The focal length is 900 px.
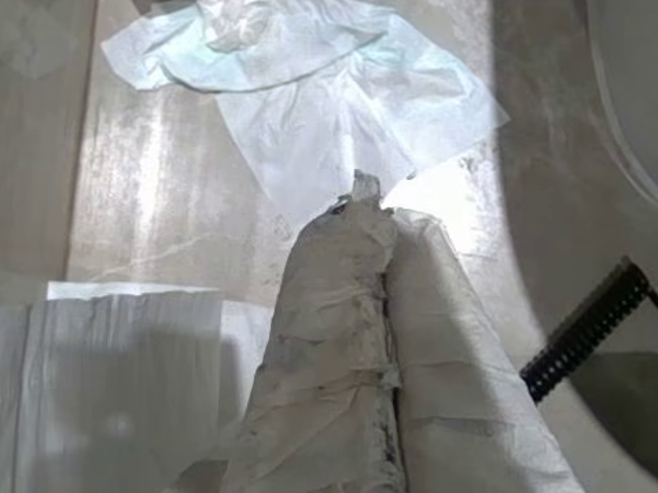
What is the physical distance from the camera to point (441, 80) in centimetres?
63.7

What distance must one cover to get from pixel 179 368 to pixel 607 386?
31.6cm

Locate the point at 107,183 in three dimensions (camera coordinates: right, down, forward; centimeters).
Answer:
(-15.6, -4.4, 62.2)

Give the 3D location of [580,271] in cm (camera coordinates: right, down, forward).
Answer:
(17.5, 1.8, 63.5)

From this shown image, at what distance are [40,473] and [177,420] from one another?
8.32 inches

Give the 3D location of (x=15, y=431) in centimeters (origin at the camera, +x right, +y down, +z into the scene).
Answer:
(-8.9, 5.3, 24.5)

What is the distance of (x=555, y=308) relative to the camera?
0.632 meters

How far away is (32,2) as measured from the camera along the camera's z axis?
497 millimetres

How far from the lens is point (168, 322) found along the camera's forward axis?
1.502 ft

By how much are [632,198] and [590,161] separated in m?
0.040

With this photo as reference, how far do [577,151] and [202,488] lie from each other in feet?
1.168

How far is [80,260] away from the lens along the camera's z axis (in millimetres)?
619

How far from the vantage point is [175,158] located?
62.6 centimetres

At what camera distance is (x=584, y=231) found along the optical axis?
2.090 ft

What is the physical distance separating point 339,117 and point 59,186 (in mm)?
196

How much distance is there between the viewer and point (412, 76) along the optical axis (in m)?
0.635

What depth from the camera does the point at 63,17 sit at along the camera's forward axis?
56.0cm
